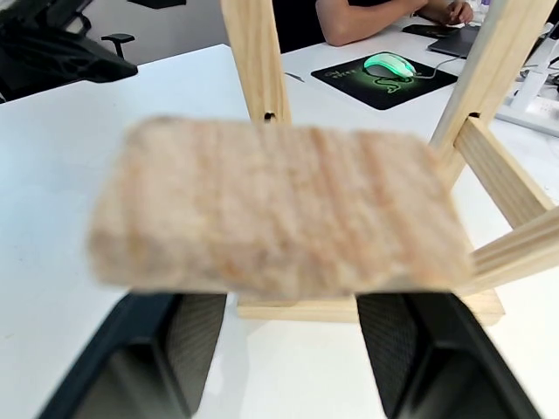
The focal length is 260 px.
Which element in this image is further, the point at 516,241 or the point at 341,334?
the point at 341,334

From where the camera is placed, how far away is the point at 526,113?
46.9 cm

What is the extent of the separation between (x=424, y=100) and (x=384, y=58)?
16.4 centimetres

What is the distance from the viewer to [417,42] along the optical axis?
79.9cm

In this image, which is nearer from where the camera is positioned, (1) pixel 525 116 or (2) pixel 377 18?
(1) pixel 525 116

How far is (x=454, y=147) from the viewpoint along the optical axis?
0.186 metres

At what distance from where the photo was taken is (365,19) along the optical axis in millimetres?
764

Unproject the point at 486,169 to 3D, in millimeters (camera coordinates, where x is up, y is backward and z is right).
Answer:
(31, -156, 120)

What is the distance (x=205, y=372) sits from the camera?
3.06 inches

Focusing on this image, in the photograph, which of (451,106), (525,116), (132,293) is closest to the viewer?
(132,293)

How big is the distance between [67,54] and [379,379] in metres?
0.225

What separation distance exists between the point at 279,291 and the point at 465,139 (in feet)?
0.589

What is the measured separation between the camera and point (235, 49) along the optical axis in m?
0.123

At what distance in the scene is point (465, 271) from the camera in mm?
67

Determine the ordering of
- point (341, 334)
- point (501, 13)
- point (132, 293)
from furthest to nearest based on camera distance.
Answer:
1. point (341, 334)
2. point (501, 13)
3. point (132, 293)

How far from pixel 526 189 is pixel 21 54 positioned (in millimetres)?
302

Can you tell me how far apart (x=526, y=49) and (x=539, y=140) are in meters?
0.456

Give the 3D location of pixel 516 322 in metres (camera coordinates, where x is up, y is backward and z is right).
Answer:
(-0.093, -0.244, 0.216)

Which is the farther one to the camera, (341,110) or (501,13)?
(341,110)

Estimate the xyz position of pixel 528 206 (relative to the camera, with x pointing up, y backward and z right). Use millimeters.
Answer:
(8, -134, 125)

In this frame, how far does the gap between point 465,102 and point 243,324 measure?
0.801 ft

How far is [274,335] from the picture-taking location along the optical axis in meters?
0.244

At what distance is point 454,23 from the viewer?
2.814ft
